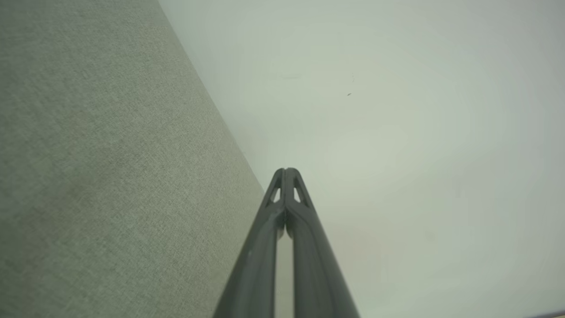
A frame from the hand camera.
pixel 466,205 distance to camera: 62.6 centimeters
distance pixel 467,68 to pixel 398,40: 16.6 centimeters
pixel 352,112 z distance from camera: 51.0 centimeters
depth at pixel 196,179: 23.5 centimeters
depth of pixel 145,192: 17.1 centimeters
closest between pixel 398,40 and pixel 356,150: Pixel 398,40
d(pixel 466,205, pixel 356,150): 40.1 centimeters
